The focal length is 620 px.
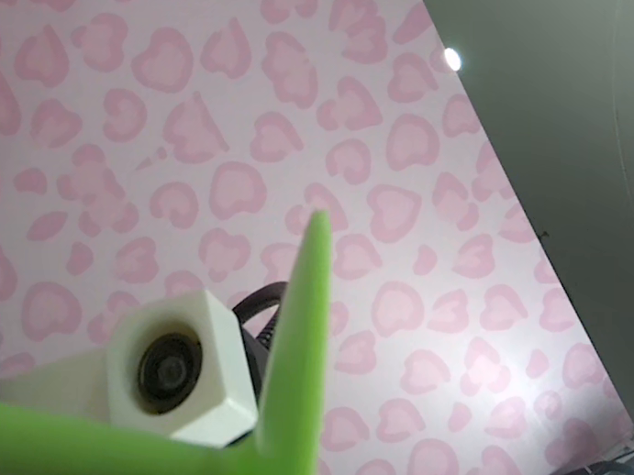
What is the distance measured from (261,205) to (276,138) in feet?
0.26

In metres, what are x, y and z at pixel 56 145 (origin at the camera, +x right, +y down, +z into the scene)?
(-0.311, -0.103, 0.689)

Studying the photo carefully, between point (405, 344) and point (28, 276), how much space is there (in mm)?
485

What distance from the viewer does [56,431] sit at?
0.09 metres

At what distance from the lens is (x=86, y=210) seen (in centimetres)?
71.3

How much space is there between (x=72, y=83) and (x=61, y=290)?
0.23 metres

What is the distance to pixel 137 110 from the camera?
0.71 m

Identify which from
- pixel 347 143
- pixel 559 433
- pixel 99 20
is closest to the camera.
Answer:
pixel 99 20

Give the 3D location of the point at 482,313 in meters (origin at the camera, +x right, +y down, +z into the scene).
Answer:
(0.211, 0.090, 0.862)

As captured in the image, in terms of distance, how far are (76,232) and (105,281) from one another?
2.64 inches

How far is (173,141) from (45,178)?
157mm

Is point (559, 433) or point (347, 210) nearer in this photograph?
point (347, 210)

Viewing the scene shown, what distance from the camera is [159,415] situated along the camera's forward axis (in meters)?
0.15

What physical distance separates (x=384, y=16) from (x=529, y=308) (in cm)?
41.2

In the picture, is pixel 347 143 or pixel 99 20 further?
pixel 347 143

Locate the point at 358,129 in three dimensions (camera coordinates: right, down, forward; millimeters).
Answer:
(46, -130, 781)

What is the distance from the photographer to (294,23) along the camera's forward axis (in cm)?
73.5

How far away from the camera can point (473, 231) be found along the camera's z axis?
84.2 cm

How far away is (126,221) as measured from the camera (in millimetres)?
727

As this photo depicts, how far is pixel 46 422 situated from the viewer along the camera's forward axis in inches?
3.57

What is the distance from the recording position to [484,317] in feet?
2.83

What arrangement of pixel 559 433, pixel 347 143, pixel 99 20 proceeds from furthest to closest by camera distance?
pixel 559 433 → pixel 347 143 → pixel 99 20
